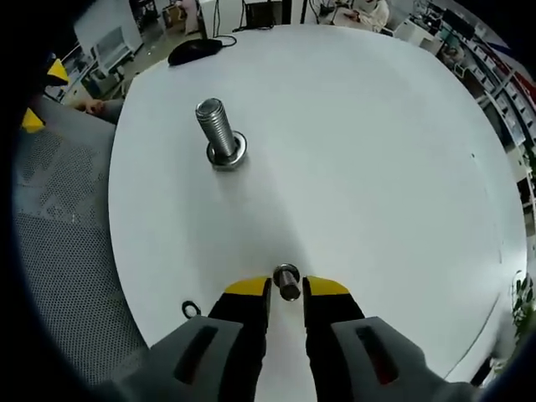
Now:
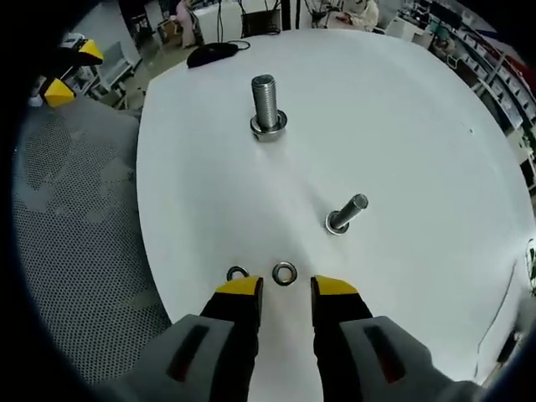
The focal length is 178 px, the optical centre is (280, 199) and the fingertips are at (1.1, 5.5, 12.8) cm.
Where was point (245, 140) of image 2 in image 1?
[206, 165]
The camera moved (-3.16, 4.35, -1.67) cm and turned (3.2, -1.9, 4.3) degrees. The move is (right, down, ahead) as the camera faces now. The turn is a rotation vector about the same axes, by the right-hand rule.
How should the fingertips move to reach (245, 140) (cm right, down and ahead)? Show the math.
In image 1: (206, 165)
Lens distortion: small
Without the rotation = (206, 165) rotated by (-3.2, 1.9, -4.3) degrees = (211, 181)
Parallax in y = 181 − 140 = 41 px
Pixels from centre = 181 − 199 = -18 px
Depth = (focal length × move down − pixels from centre × move ahead) / parallax = (178 × 4.35 − (-18) × (-1.67)) / 41 = (774.3 − 30.06) / 41 = 744.24 / 41 = 18.2 cm
Right of the camera ≈ -3.7 cm
Down from the camera ≈ -6.4 cm
Offset = (right, down, depth) − fingertips = (-3.7, -6.4, 18.2) − (1.1, 5.5, 12.8) = (-4.8, -11.9, 5.4) cm
Is that point where the fingertips would close? no
